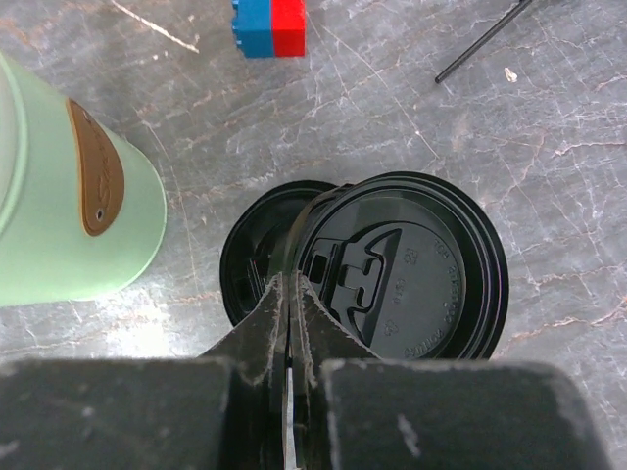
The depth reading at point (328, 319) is 4.0 inches.
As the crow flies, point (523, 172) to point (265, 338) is 9.3 inches.
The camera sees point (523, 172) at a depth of 10.5 inches.
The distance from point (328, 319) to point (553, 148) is 9.3 inches.
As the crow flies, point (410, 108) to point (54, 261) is 8.5 inches.
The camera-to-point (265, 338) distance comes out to 3.5 inches.
